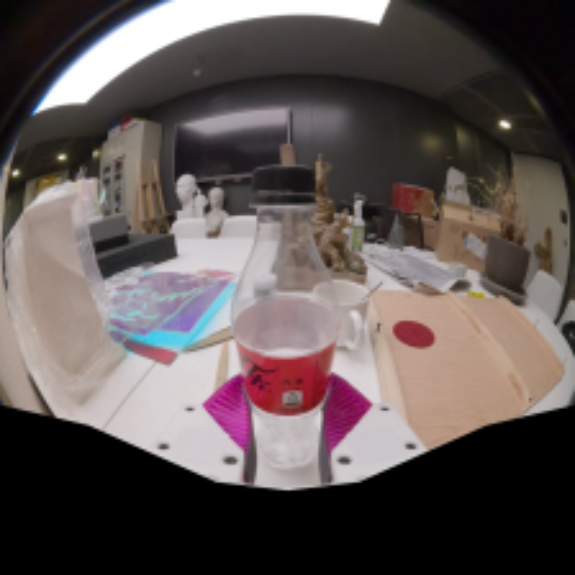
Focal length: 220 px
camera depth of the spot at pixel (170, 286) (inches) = 19.6
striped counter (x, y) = No striped counter in this image
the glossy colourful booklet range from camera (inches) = 15.3
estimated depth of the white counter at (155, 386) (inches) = 9.8
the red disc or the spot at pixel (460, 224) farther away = spot at pixel (460, 224)
